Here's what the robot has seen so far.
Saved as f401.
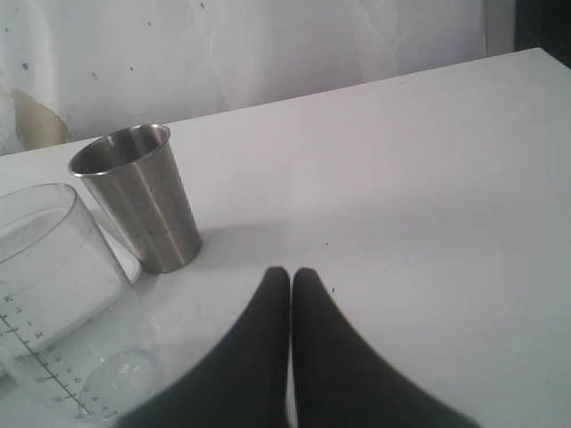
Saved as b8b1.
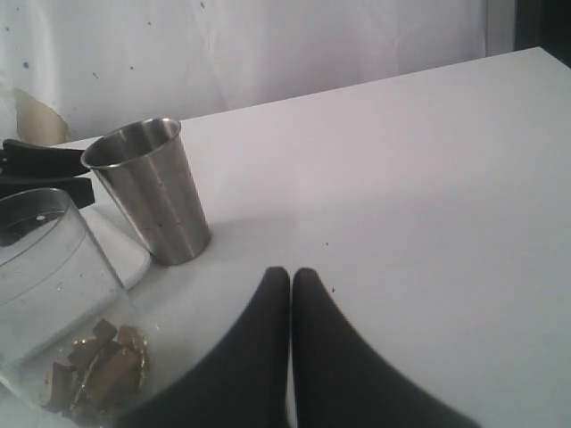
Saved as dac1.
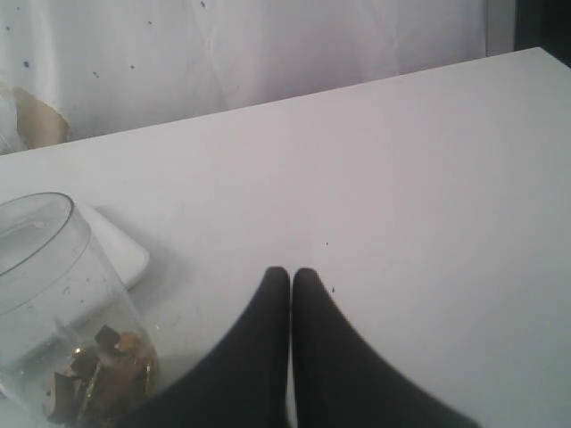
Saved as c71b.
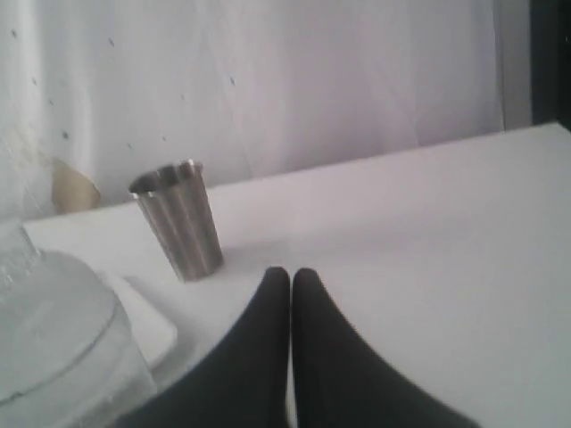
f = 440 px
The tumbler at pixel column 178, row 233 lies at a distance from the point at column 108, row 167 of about 0.492 m.
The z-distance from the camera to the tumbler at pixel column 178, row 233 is 0.527 m.
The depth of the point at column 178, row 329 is 0.476 m.
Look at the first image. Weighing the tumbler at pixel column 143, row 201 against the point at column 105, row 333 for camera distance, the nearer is the point at column 105, row 333.
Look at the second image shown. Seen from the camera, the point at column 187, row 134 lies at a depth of 0.810 m.
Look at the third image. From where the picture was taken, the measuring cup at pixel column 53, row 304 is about 0.249 m away.
